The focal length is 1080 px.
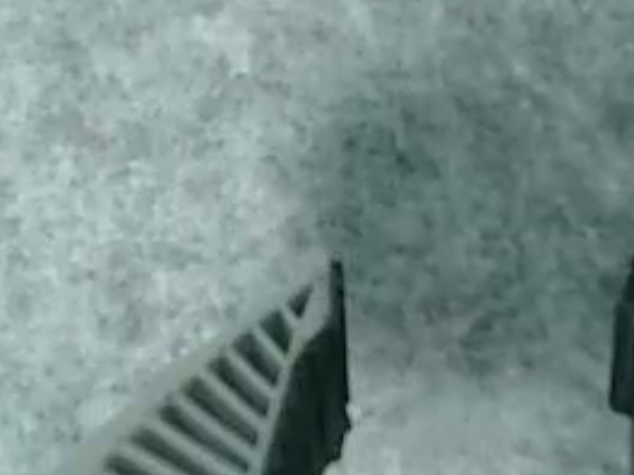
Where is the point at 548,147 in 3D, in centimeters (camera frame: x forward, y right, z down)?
(11.7, 2.5, -1.0)

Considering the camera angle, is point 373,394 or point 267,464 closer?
point 267,464

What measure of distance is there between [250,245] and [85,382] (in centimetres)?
2.7

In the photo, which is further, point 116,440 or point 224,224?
point 224,224

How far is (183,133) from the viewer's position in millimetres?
127

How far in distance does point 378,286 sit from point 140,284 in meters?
0.029

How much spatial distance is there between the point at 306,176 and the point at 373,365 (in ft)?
0.078

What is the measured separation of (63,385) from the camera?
0.453 feet

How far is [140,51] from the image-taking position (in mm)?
125

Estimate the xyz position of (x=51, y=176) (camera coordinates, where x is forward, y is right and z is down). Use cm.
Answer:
(13.2, -3.1, -0.7)

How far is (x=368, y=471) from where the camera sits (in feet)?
0.430

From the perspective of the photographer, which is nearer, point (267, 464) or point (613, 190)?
point (267, 464)

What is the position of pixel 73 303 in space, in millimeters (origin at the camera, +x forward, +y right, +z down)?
(135, -29, 8)

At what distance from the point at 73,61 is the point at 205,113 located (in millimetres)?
16

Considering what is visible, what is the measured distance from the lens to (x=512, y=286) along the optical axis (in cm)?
12.2

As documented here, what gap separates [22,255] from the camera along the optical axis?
0.443 feet

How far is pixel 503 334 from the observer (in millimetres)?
124

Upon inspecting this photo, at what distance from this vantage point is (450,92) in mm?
118

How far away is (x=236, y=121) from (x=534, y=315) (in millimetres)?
41

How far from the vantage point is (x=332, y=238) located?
0.126m

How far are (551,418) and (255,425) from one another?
4.1cm
